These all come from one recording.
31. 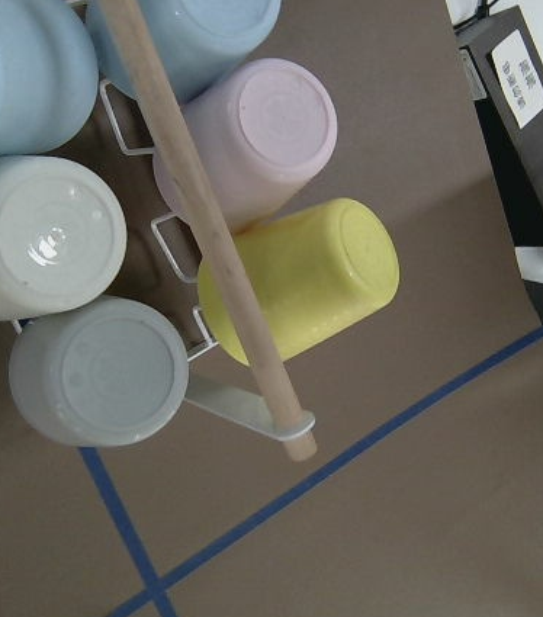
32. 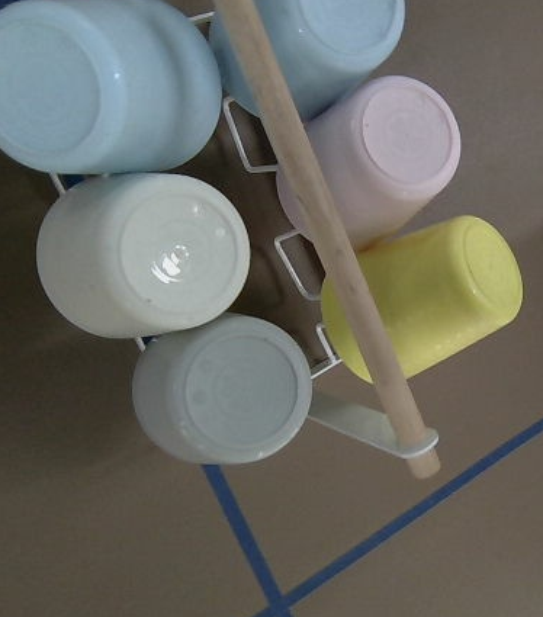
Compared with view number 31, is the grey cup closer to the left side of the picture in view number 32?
no
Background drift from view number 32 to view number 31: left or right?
left
